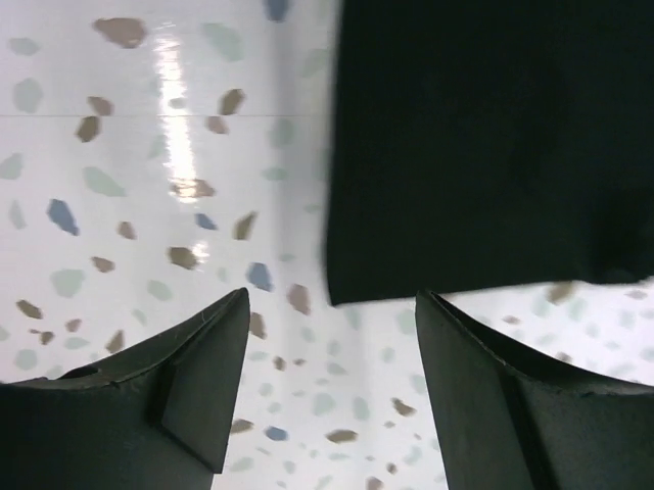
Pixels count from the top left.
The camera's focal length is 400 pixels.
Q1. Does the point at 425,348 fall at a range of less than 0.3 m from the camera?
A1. yep

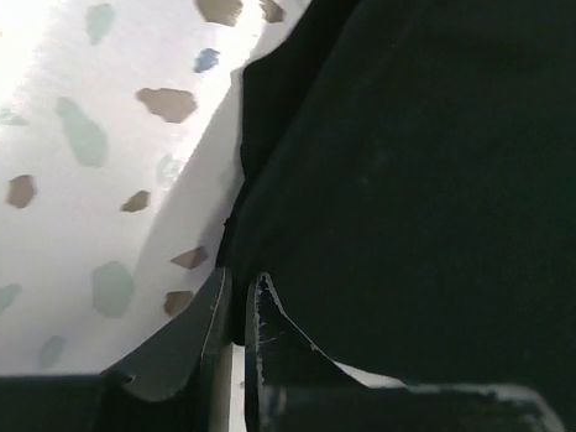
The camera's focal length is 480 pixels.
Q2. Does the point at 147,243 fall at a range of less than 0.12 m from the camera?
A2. nope

